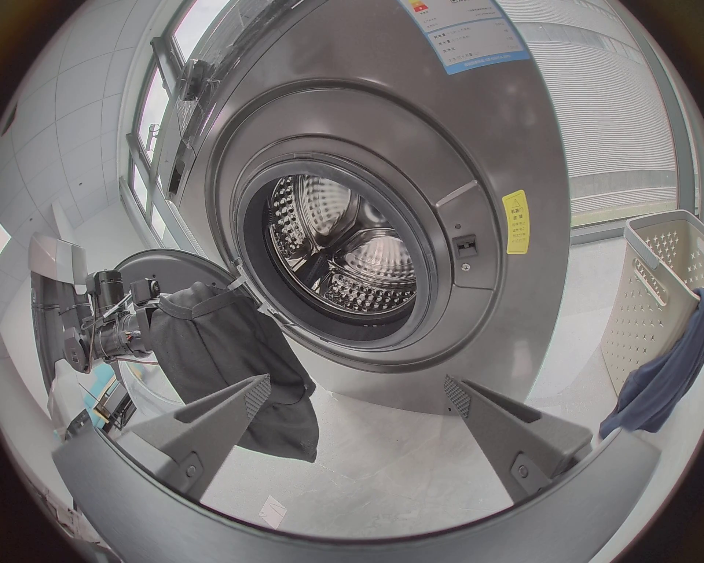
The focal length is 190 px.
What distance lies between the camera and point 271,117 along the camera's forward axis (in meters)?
0.144

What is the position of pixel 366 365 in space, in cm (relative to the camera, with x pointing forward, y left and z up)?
(36.6, -2.8, -17.1)

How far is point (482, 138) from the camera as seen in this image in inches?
3.79

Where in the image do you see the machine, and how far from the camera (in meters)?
(356, 389), 0.456 meters

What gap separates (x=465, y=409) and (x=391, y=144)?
0.593 feet

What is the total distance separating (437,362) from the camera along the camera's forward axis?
0.262 meters

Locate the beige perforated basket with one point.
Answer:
[659, 286]

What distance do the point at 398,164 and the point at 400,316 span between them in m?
0.248

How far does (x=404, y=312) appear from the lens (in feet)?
1.041

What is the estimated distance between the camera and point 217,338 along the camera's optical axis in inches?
7.10

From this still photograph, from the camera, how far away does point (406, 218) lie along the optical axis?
164 millimetres

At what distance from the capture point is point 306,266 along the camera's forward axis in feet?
1.873

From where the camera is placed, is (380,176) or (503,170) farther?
(380,176)

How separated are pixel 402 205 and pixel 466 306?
12.9 centimetres

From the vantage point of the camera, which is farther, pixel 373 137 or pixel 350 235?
pixel 350 235

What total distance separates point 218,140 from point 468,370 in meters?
0.467

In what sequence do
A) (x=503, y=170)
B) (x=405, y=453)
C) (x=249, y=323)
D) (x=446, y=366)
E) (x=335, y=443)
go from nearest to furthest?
1. (x=503, y=170)
2. (x=249, y=323)
3. (x=446, y=366)
4. (x=405, y=453)
5. (x=335, y=443)

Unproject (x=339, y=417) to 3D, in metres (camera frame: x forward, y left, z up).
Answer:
(0.466, 0.036, -0.385)

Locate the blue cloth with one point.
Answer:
(659,382)

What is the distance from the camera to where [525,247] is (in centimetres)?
12.4
